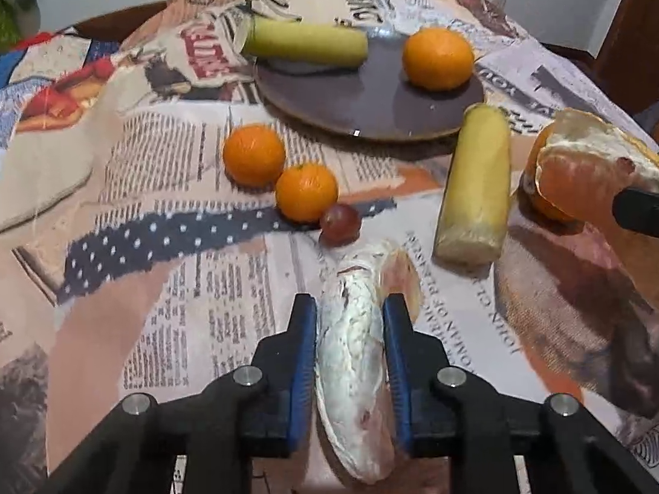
Query: which is wider irl, the grape or the yellow-green cylinder?
Result: The yellow-green cylinder.
Query: Going by the photo, to move the newspaper-print cloth near (158, 197) to where the grape is, would you go right or left?
Result: Right.
Query: Quick one: in the image, is the newspaper-print cloth near (158, 197) right of the yellow-green cylinder or left of it?
Result: Left.
Query: In the photo, does the peeled pomelo segment lie right or left of the newspaper-print cloth near (158, 197)?
Result: Right.
Query: Imagine the robot picked up the grape and placed it at the orange near (438, 58). Would it have moved the object closer to the camera or farther from the camera?
Result: Farther.
Query: On screen, must the orange near (438, 58) move down or up to reach the grape?
Result: Down.
Query: Which way across the photo must the orange near (438, 58) be dragged so that it reaches the yellow-green cylinder? Answer right or left.
Result: Left.
Query: With the grape as the fixed target, is the yellow-green cylinder moved down or up in the image?
Result: Down.
